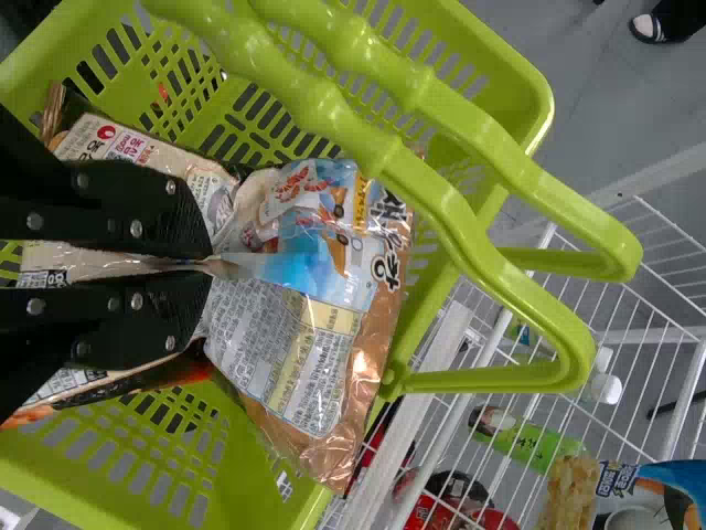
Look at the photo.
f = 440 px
Operator: Quick one: depth of the spot at column 575, row 180 (cm)? Round it. Spell it out.
Robot: One hundred fifty centimetres.
Operator: whats closer to the camera the spot at column 602, row 96 or the spot at column 638, row 337
Robot: The spot at column 638, row 337.
Operator: Say the depth of the spot at column 608, row 45. Report lengths in cm. Round it. Spell it out.
Robot: One hundred sixty-five centimetres.
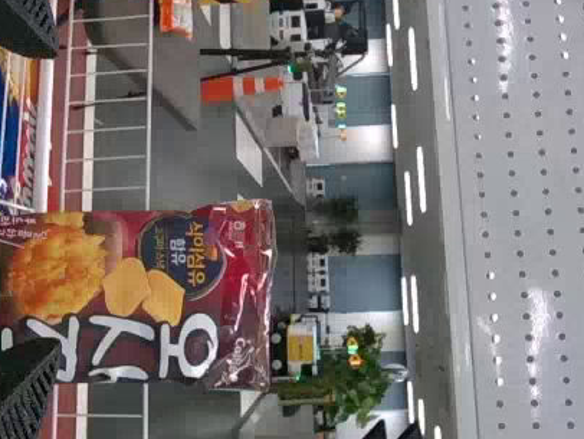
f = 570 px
Operator: Quick one: depth of the perforated white panel at pixel column 551, row 199 (cm)? Round it. Spell it out.
Robot: Forty-five centimetres.
Operator: Say the depth of the dark red bag at pixel column 112, row 291. Report lengths in cm. Round it. Spell it out.
Robot: Forty centimetres.
